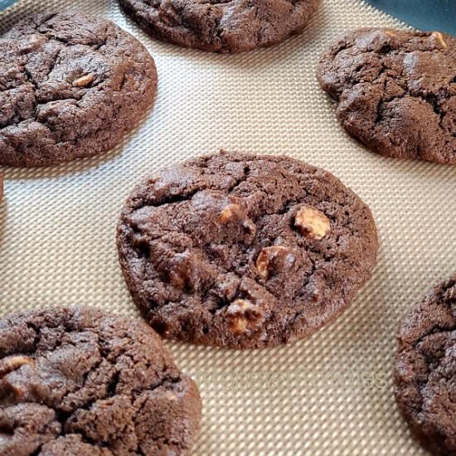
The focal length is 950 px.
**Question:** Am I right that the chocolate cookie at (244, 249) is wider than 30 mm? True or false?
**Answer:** True

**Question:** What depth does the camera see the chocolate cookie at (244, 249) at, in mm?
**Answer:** About 290 mm.

